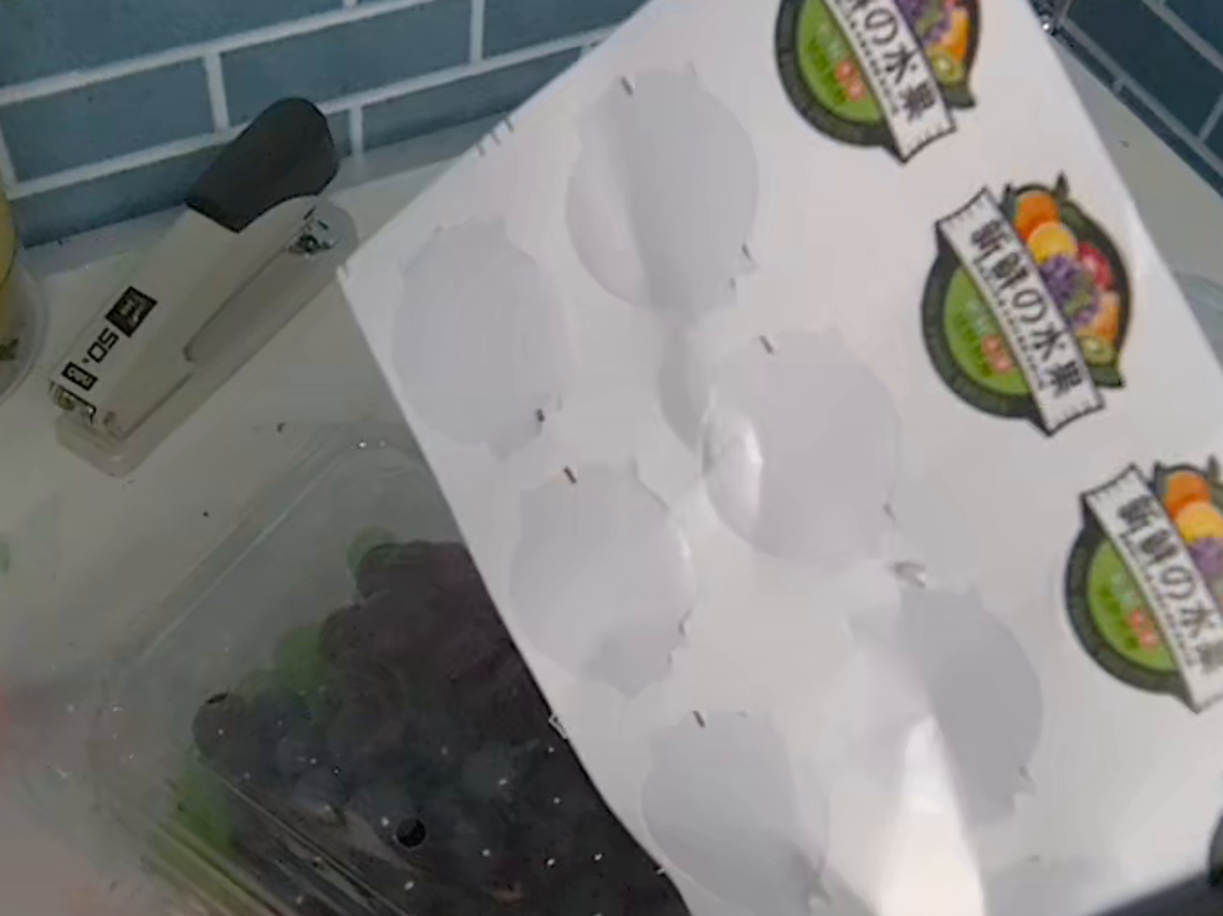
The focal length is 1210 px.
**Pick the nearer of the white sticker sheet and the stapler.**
Of the two, the white sticker sheet and the stapler, the one nearest the camera is the white sticker sheet.

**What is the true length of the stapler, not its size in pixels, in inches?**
Measured along its longest side, the stapler is about 5.8 in.

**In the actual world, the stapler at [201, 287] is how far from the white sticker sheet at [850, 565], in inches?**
The distance of the stapler from the white sticker sheet is about 14.5 in.

